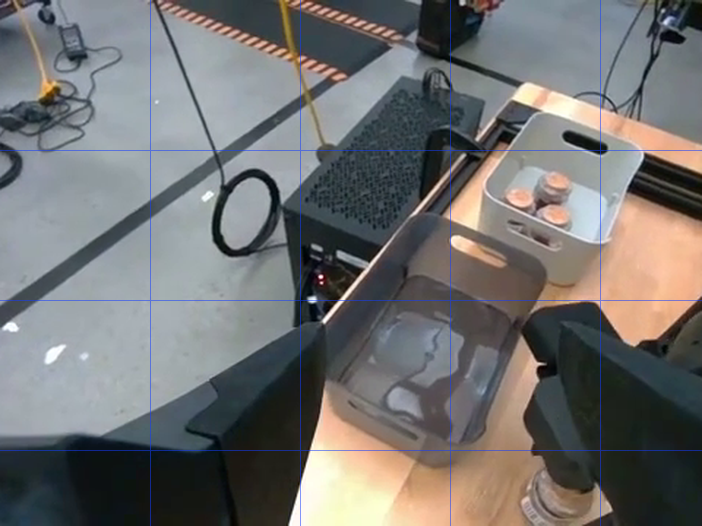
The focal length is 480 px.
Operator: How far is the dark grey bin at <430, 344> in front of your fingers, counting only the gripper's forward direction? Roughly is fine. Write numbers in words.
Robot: Thirty-one centimetres
